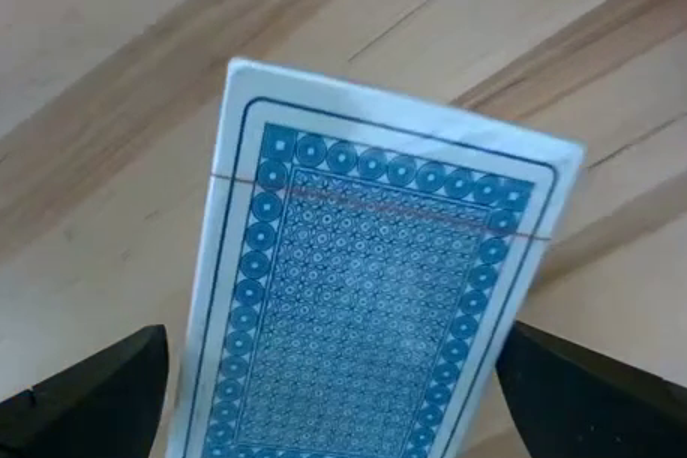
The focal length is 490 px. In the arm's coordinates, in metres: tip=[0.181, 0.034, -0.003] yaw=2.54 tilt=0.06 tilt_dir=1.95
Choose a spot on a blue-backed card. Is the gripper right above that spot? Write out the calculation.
Blue-backed card: at (368, 286)
Where the gripper would land: (345, 352)
Error right in the picture ≈ 0.002 m
Error up in the picture ≈ 0.020 m
Picture right, in the arm's axes = (cos(yaw), sin(yaw)) = (cos(2.54), sin(2.54)) = (-0.824, 0.566)
Picture up, in the arm's axes = (-sin(yaw), cos(yaw)) = (-0.566, -0.824)
Move = error right × picture right + error up × picture up = 0.002 × (-0.824, 0.566) + 0.020 × (-0.566, -0.824) = (-0.013, -0.015) m
New position = tip + move = (0.181, 0.034) + (-0.013, -0.015) = (0.168, 0.019) m
Distance to move = √((-0.013)² + (-0.015)²) = 0.01985 m
Lined up (within 0.02 m)? 0.01985 < 0.02, so yes
